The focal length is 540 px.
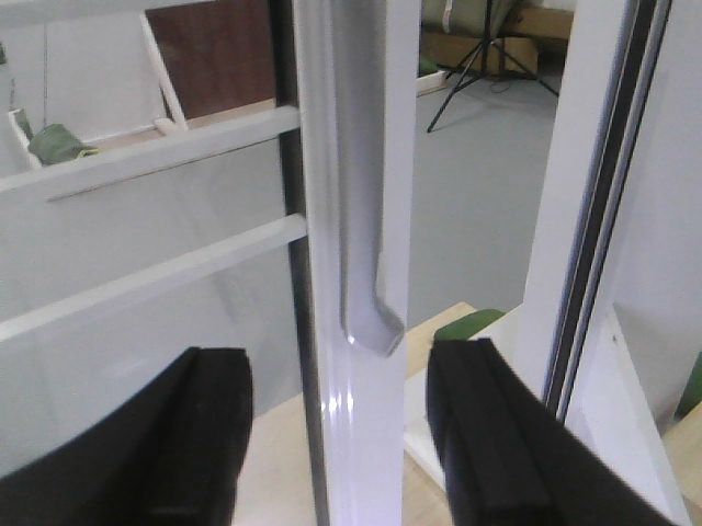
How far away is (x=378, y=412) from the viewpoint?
1.369 ft

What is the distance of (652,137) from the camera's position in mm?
541

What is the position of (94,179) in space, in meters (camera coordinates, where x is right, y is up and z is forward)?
(-0.109, 0.027, 0.247)

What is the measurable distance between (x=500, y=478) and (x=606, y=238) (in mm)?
572

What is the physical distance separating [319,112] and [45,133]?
126 mm

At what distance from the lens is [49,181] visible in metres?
0.24

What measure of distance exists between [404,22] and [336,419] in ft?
0.88

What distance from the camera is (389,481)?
0.47 meters

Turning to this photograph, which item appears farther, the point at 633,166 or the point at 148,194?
the point at 633,166

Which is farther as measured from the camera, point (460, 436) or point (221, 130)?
point (221, 130)

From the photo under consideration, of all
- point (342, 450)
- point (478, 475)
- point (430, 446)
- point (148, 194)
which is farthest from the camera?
point (430, 446)

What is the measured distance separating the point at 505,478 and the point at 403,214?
0.28 metres

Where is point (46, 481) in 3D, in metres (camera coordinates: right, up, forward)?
(-0.036, -0.031, 0.069)

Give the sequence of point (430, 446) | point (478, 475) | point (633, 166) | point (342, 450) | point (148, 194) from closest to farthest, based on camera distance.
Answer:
point (478, 475) → point (148, 194) → point (342, 450) → point (633, 166) → point (430, 446)

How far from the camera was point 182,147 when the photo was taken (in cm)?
26.1

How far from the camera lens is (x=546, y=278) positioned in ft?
2.14

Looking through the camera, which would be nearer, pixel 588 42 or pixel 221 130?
pixel 221 130

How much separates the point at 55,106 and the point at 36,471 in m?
0.20

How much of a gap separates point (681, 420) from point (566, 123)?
0.67m

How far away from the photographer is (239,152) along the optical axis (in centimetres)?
27.9

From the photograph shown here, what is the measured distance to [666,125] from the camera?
1.788 feet

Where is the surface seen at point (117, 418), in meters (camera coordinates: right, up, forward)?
(-0.034, -0.028, 0.085)

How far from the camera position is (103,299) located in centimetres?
27.5
